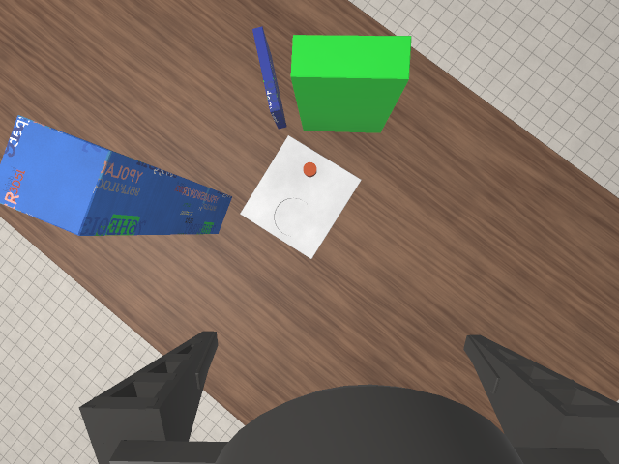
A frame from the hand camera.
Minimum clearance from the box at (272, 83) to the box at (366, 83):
2.3 centimetres
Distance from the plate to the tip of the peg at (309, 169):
1.0 centimetres
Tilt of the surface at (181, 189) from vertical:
0°
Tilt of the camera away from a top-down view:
3°
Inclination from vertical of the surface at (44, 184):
90°
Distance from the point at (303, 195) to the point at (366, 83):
17.0 centimetres
